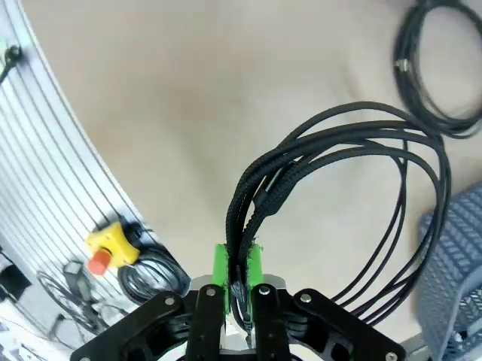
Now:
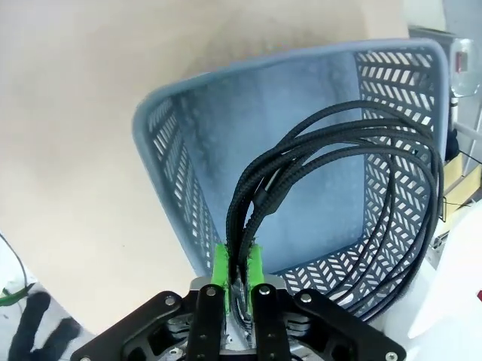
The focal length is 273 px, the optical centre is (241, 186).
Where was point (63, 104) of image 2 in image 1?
[341, 237]
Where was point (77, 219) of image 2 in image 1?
hidden
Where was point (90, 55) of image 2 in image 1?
[370, 200]
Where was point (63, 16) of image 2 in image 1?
[346, 167]
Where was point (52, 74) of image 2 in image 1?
[334, 216]
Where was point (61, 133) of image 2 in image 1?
[335, 257]
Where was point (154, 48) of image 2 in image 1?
[414, 192]
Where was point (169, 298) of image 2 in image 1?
on the gripper
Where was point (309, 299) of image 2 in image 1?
on the gripper
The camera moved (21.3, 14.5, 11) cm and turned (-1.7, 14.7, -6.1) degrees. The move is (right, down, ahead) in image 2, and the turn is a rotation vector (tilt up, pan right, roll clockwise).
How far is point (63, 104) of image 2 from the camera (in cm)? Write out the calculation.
Same point in image 1: (341, 237)
Lens distortion: too large to triangulate
Estimated depth ≈ 22.8 cm
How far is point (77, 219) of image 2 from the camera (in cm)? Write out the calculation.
Same point in image 1: hidden, so can't triangulate
Estimated depth ≈ 29.0 cm
